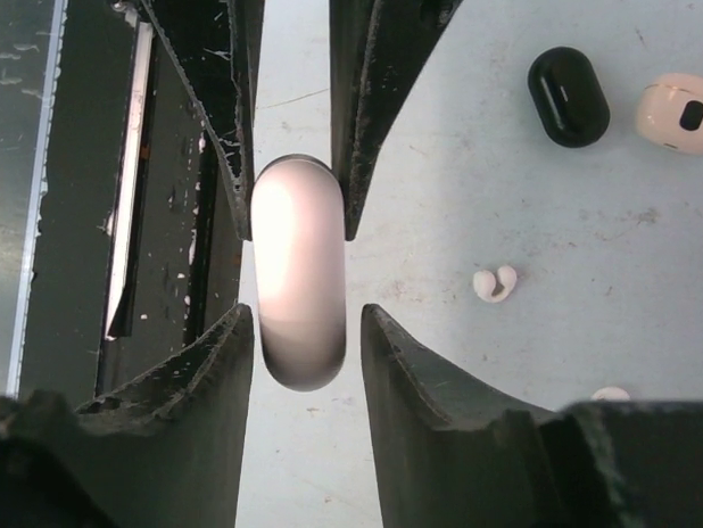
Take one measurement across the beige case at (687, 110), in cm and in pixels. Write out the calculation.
Actual span ~ 4.6 cm
Opposite edges: (674, 150), (698, 77)
Span in pixels = sqrt((698 - 674)**2 + (150 - 77)**2) = 77 px
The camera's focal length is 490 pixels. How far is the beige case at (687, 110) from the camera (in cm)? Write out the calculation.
Distance from the camera = focal length * actual span / span in pixels = 490 * 4.6 / 77 = 29.3 cm
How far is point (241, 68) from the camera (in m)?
0.104
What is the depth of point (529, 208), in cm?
32.4
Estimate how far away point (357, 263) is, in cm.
33.3
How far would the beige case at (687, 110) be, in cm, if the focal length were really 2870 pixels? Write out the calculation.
Distance from the camera = focal length * actual span / span in pixels = 2870 * 4.6 / 77 = 171.5 cm
